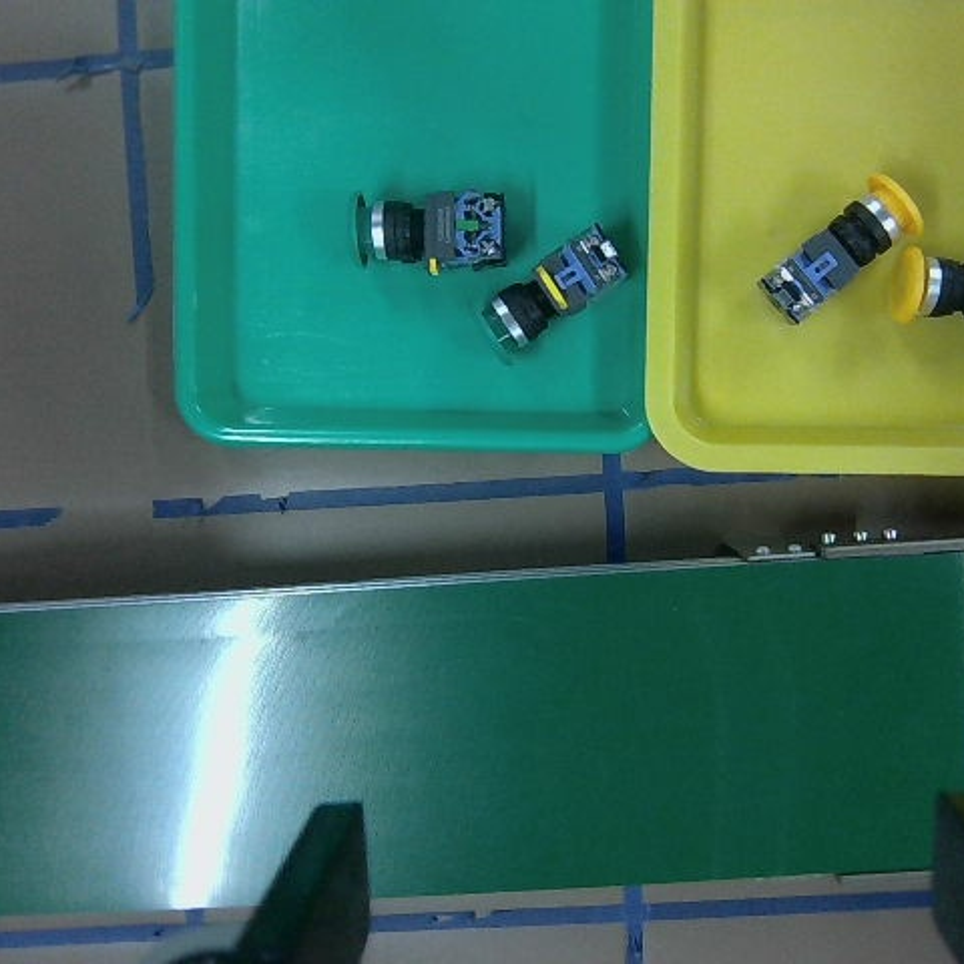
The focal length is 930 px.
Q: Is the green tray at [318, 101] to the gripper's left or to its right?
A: left
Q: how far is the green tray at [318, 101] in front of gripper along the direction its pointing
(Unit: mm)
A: 354 mm
